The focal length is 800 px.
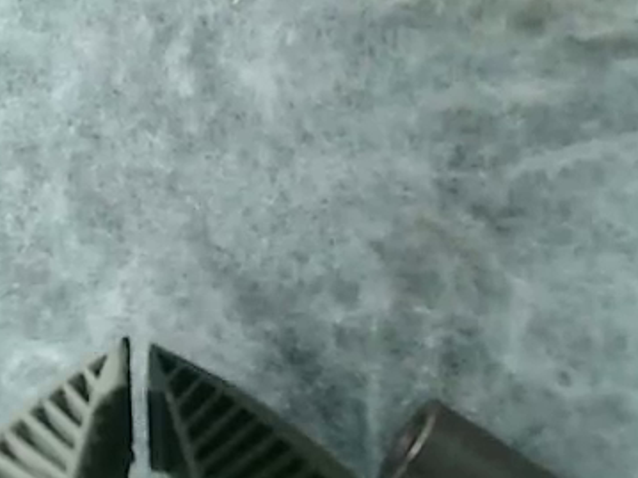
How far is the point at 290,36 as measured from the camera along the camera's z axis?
15.1 cm

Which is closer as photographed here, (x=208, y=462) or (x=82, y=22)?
(x=208, y=462)

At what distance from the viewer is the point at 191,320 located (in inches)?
5.61

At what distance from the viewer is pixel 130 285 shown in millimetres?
143

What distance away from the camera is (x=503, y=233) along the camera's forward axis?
14.5cm

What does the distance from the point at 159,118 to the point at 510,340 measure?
0.07m

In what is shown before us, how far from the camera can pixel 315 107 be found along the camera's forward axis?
0.487 feet

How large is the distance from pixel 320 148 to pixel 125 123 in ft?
0.12

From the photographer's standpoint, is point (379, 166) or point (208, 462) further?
point (379, 166)

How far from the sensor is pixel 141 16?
0.15m

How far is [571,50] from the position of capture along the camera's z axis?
15.0 cm

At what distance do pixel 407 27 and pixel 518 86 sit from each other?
2.2 cm

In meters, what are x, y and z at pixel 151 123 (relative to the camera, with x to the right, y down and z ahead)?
(-0.031, -0.022, 0.148)

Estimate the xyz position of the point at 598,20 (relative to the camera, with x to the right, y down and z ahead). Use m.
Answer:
(0.049, -0.039, 0.151)

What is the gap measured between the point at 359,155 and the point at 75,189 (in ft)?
0.17

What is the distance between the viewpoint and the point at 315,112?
14.8cm

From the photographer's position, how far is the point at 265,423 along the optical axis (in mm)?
110

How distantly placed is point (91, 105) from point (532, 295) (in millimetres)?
87

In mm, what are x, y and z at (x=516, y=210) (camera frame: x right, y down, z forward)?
(34, -5, 146)

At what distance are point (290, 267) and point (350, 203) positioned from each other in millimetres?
16
